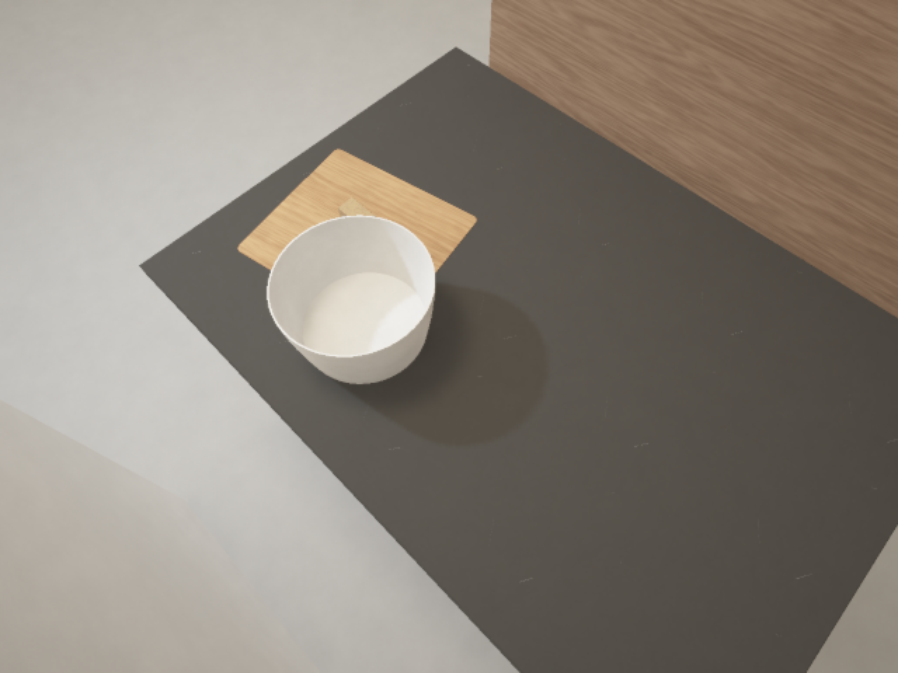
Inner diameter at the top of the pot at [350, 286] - 19.5 cm
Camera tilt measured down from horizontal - 62 degrees
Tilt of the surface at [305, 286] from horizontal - 81 degrees
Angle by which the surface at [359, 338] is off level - 0 degrees
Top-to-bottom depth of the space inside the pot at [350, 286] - 10.4 cm
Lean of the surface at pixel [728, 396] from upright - 90 degrees
